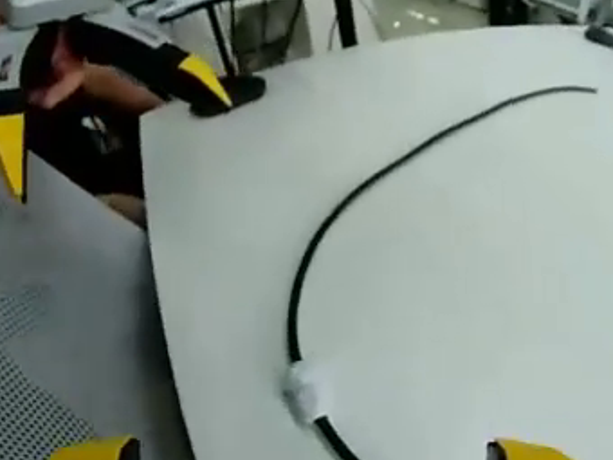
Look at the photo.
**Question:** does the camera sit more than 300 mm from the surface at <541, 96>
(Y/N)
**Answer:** Y

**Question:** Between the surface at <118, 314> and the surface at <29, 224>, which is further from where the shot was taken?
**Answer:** the surface at <118, 314>

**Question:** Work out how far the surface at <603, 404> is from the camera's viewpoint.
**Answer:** approximately 156 mm

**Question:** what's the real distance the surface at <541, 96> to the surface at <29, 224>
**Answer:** approximately 558 mm

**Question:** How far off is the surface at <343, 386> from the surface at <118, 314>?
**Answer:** approximately 164 mm

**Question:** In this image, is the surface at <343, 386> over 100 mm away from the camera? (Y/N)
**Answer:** Y

